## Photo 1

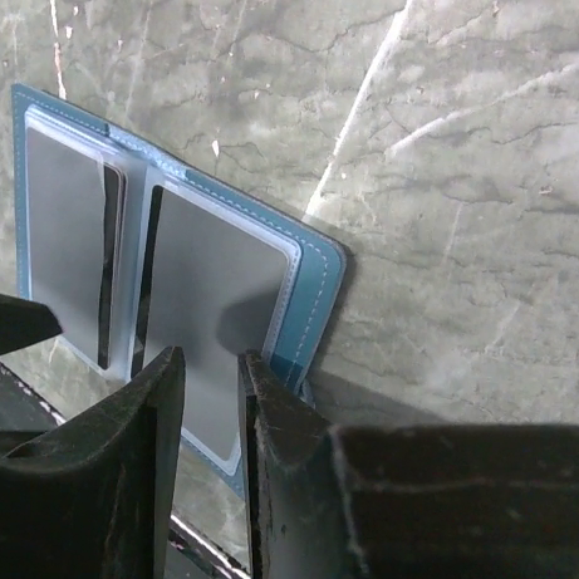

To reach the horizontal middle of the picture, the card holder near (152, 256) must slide right.
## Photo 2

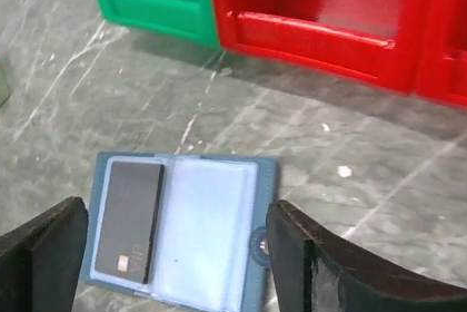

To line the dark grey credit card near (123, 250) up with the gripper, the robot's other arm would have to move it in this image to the right.
